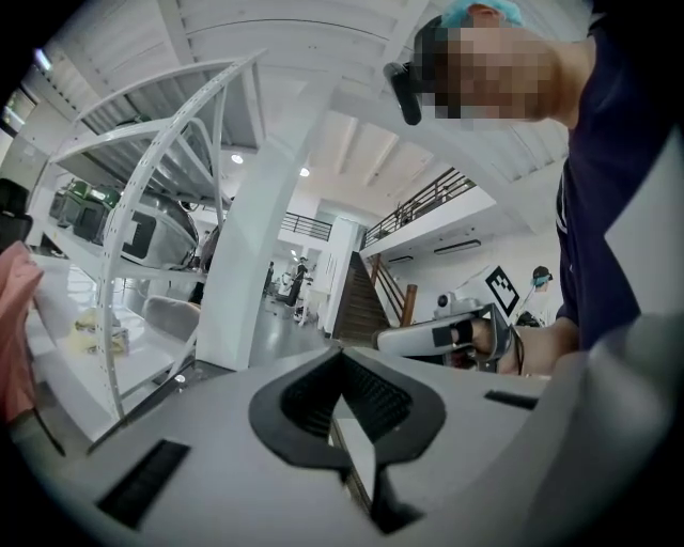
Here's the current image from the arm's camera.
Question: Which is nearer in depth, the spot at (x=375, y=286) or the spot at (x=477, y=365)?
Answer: the spot at (x=477, y=365)

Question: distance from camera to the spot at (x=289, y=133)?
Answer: 0.73 metres

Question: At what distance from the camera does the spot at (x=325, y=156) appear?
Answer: 4.98 metres

